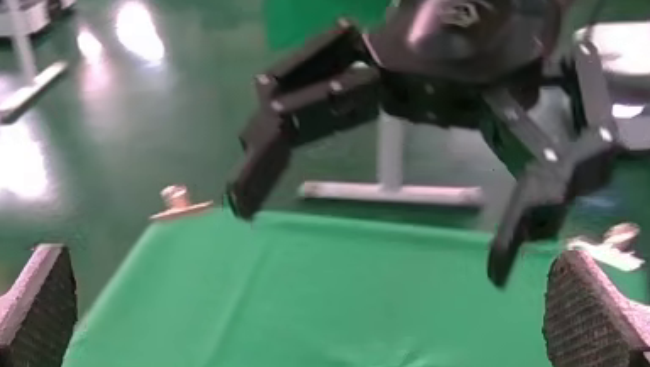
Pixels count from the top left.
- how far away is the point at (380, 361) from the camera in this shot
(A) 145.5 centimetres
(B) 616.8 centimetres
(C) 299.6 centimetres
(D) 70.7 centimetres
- (D) 70.7 centimetres
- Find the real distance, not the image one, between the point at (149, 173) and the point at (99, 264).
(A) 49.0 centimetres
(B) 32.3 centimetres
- (A) 49.0 centimetres
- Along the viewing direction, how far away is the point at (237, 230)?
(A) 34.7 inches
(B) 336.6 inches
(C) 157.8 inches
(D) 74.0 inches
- (A) 34.7 inches
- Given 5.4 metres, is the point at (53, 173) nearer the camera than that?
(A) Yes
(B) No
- (A) Yes
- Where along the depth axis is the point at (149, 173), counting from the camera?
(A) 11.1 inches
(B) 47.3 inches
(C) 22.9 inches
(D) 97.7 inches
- (D) 97.7 inches
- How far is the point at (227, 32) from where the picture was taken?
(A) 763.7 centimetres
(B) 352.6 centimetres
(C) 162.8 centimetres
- (B) 352.6 centimetres
